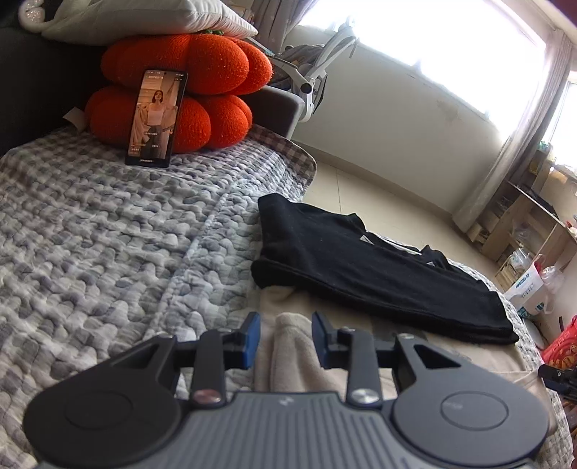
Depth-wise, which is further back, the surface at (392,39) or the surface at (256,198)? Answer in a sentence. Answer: Checking the surface at (392,39) against the surface at (256,198), the farther from the camera turns out to be the surface at (392,39).
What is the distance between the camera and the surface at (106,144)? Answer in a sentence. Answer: The camera sees the surface at (106,144) at a depth of 383 millimeters.
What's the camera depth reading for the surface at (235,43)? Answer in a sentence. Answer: From the lens, the surface at (235,43) is about 390 millimeters away.
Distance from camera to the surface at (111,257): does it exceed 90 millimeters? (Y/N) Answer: Y
